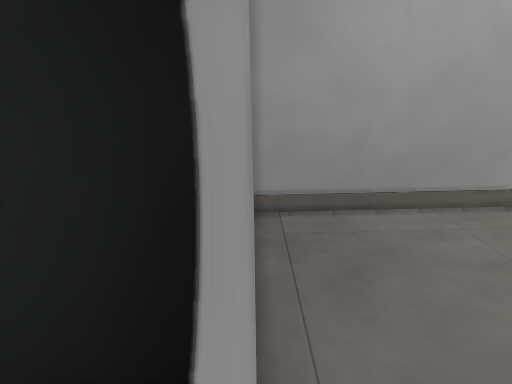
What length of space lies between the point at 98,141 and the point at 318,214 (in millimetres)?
1004

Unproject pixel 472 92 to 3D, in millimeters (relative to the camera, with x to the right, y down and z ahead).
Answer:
(773, -355, 1039)

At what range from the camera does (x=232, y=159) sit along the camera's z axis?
51 millimetres

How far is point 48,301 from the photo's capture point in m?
0.14

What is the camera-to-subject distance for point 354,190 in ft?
3.77

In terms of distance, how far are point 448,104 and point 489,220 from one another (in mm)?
442

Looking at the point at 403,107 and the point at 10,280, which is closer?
the point at 10,280

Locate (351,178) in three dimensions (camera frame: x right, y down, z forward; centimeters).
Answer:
(37.2, -5.3, 113.3)

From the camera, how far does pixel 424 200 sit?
1.16 meters

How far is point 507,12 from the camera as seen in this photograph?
0.96m

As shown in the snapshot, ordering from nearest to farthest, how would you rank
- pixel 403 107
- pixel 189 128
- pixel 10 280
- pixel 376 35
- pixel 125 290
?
1. pixel 10 280
2. pixel 125 290
3. pixel 189 128
4. pixel 376 35
5. pixel 403 107

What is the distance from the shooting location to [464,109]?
105.7cm

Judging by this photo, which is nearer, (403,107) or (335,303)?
(335,303)

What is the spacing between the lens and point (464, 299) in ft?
2.13

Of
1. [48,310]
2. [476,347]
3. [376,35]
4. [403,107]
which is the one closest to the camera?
[48,310]

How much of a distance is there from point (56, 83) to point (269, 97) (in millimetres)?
937

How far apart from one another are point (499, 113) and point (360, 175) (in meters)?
0.54

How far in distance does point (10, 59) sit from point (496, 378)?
701 mm

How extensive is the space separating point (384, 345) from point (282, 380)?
205 mm

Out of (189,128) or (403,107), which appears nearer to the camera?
(189,128)

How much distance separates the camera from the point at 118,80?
22.6cm

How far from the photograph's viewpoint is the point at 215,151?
0.093 ft

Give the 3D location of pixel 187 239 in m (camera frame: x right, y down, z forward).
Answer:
(-0.104, 0.072, 0.444)
